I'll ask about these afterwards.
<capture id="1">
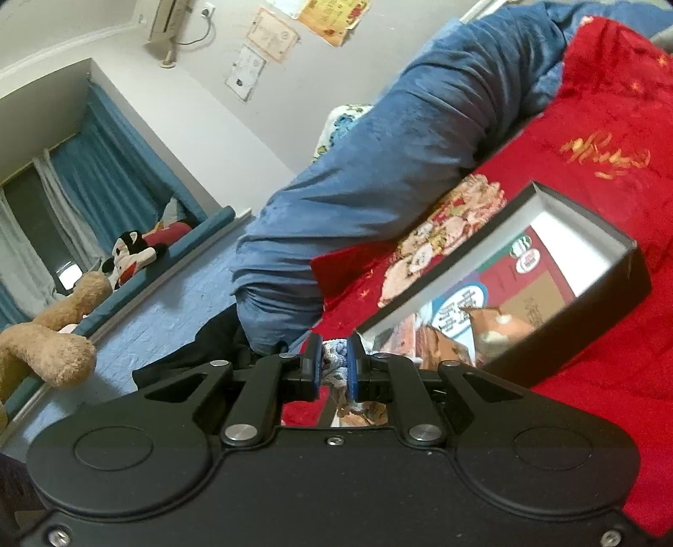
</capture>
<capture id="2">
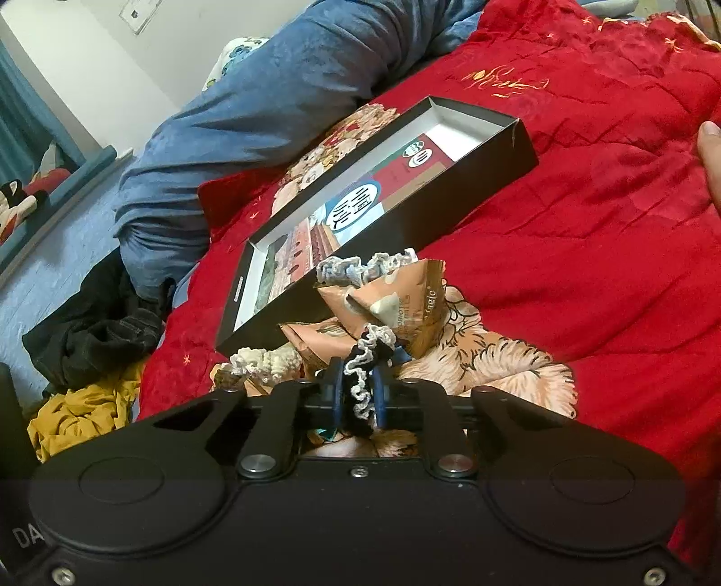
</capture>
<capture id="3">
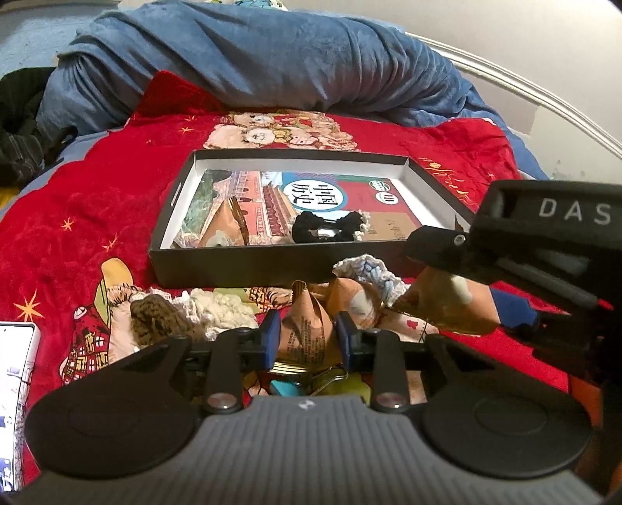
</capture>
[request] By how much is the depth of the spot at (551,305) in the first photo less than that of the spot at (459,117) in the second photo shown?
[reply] 12.9 centimeters
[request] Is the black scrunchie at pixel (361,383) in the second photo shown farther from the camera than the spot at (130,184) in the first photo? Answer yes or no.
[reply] No
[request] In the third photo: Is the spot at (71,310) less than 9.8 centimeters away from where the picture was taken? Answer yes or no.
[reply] No
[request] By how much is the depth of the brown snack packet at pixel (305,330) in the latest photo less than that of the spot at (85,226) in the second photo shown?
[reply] 69.8 centimeters
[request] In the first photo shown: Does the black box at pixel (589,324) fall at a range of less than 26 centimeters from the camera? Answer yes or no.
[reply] Yes
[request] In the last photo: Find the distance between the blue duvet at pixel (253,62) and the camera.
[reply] About 55.7 centimeters
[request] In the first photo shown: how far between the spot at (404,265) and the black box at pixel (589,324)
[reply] About 45.8 centimeters
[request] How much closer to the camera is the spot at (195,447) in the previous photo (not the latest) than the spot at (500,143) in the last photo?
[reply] 54.3 centimeters
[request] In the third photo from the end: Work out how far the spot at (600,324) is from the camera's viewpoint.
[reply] About 14.0 centimeters
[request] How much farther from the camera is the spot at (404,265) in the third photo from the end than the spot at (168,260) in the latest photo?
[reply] 40.2 centimeters
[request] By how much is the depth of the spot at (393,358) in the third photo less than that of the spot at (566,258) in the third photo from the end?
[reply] 14.2 centimeters
